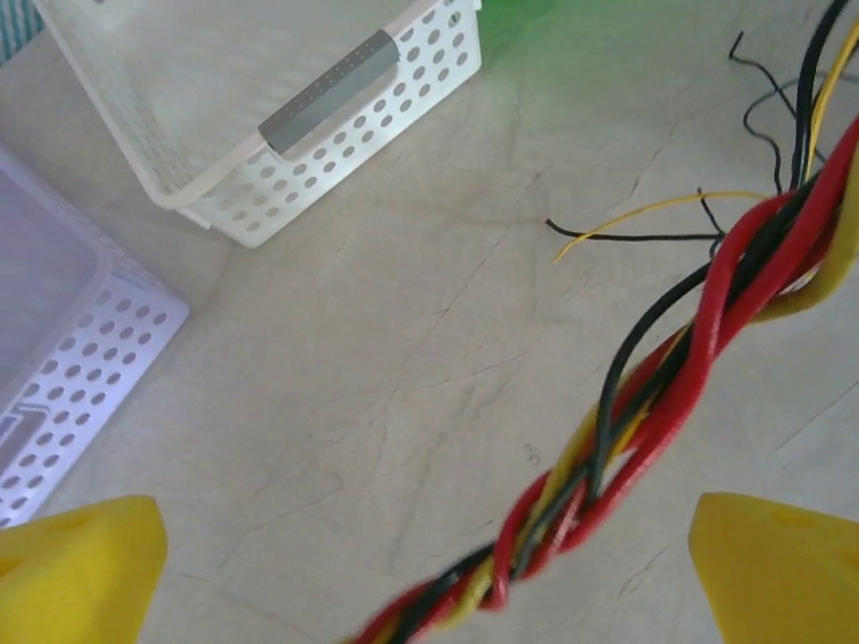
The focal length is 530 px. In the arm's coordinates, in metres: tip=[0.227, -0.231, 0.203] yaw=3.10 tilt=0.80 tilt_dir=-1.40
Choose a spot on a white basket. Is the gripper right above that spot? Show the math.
White basket: at (269, 128)
Where the gripper would land: (505, 508)
Error right in the image ~ -0.098 m
Error up in the image ~ 0.178 m
Image right, in the arm's axes = (cos(yaw), sin(yaw)) = (cos(3.10), sin(3.10)) = (-0.999, 0.042)
Image up, in the arm's axes = (-sin(yaw), cos(yaw)) = (-0.042, -0.999)
Move = error right * image right + error up * image up = -0.098 * (-0.999, 0.042) + 0.178 * (-0.042, -0.999) = (0.090, -0.182) m
Target = tip + move = (0.227, -0.231) + (0.090, -0.182) = (0.317, -0.413) m
Length of the move = sqrt(0.090**2 + (-0.182)**2) = 0.203 m
Lined up (within 0.02 m)? 0.203 >= 0.02, so no
